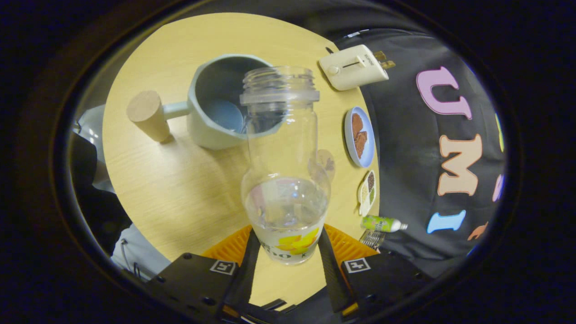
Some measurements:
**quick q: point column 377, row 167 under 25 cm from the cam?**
no

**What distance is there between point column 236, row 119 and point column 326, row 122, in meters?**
Around 0.209 m.

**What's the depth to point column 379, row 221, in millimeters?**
I'd say 403 mm.

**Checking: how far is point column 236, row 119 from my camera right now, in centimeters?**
Somewhere near 18.9 cm.

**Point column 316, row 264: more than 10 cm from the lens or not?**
yes

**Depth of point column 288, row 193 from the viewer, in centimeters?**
That's 8.1 cm.

